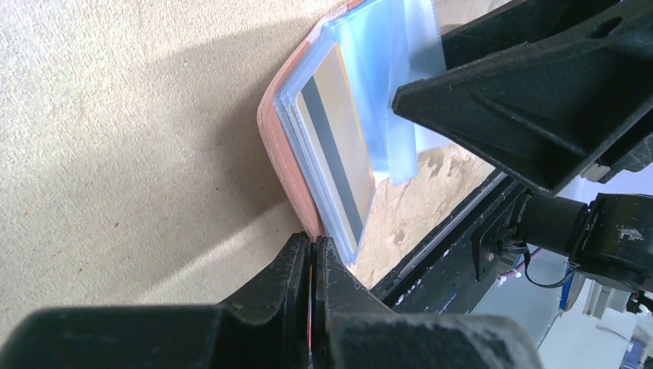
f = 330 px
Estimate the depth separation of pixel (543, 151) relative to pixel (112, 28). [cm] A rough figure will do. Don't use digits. Three centimetres.
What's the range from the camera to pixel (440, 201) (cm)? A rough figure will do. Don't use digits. Twenty-nine centimetres.
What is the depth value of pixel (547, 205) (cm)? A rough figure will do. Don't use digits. Thirty-six centimetres.
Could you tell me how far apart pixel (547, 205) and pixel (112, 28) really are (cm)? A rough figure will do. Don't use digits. Forty-one centimetres.
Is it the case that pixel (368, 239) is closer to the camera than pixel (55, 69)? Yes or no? No.
